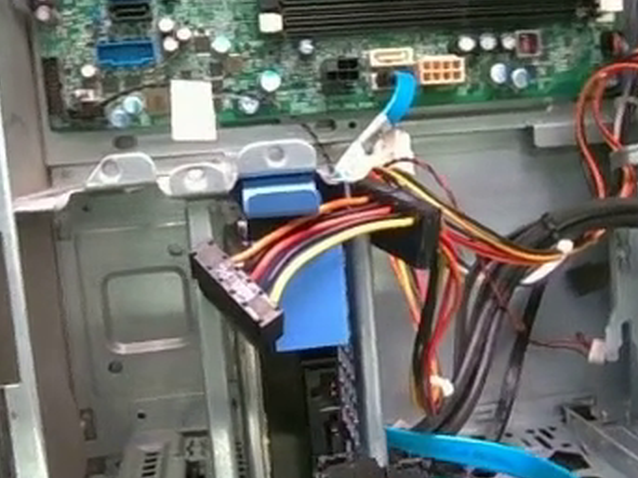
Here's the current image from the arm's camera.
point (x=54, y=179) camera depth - 30.4 cm.
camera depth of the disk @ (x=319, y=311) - 17.3 cm.
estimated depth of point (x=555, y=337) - 35.6 cm.
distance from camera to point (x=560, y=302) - 35.6 cm.
